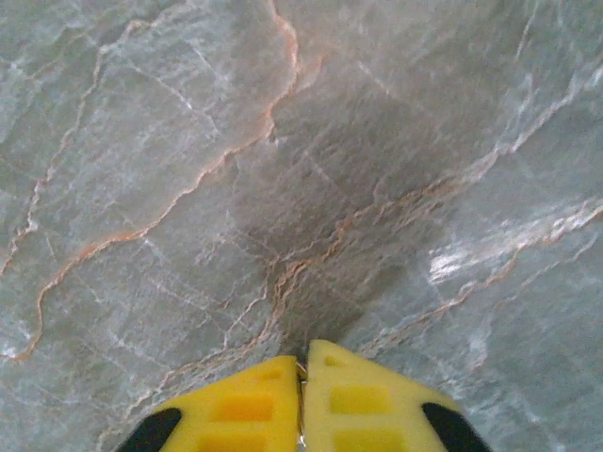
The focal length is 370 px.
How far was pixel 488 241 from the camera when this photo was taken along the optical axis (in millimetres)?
87

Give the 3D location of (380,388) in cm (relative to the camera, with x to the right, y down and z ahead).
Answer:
(1.5, 3.0, 6.8)

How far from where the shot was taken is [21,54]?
8.8 centimetres

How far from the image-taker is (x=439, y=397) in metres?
0.064

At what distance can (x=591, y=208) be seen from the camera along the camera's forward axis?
84 mm

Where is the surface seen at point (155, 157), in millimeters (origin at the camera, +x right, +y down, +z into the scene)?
(-35, -17, 91)

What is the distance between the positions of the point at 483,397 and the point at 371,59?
0.292 ft

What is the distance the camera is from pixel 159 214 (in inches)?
3.68

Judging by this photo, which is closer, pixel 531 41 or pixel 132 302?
pixel 531 41

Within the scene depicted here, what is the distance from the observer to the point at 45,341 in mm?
105

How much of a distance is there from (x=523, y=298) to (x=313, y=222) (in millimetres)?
54

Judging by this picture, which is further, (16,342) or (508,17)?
(16,342)

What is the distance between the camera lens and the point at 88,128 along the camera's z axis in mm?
91

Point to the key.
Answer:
(301, 369)

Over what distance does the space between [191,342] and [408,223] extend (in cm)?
6.5

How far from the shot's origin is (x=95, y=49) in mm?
87
